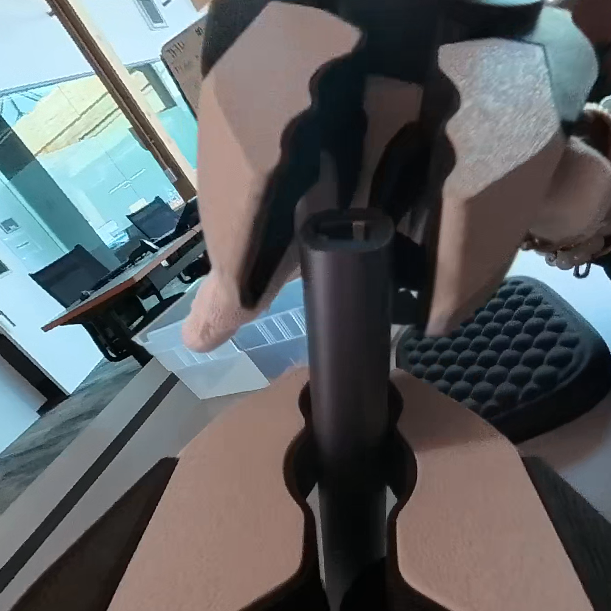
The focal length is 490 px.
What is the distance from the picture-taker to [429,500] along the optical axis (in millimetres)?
78

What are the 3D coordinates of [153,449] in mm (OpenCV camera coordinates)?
(-168, 164, 543)

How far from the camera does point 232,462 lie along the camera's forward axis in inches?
3.58

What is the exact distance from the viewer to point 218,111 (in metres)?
0.11

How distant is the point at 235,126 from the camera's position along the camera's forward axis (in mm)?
101

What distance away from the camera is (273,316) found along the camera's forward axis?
17.15 inches

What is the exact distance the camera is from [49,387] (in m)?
5.09

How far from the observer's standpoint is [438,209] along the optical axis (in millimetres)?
86

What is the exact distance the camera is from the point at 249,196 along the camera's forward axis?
0.09 meters

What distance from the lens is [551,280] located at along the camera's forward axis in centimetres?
39.3
